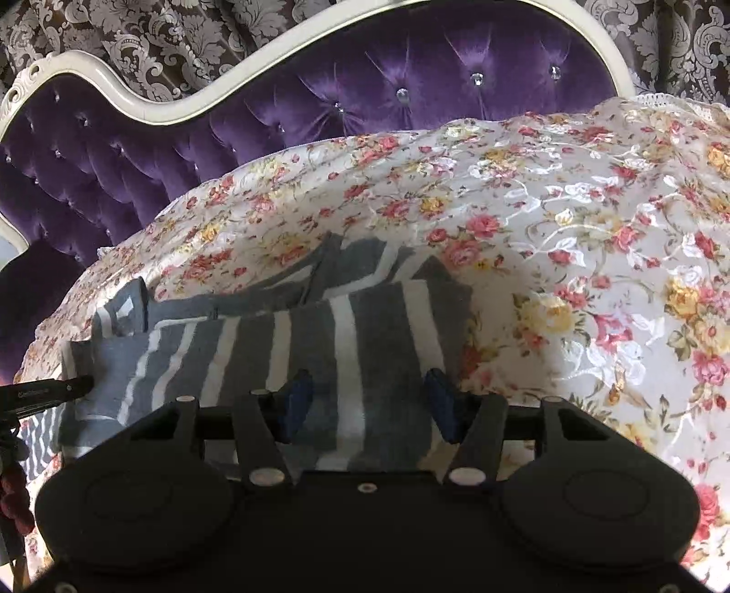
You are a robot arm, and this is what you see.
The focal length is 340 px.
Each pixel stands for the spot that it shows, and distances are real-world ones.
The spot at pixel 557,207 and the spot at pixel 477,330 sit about 11.7 centimetres from each other.
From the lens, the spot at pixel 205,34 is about 36.3 centimetres away.
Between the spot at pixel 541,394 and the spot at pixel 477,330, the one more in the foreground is the spot at pixel 541,394.
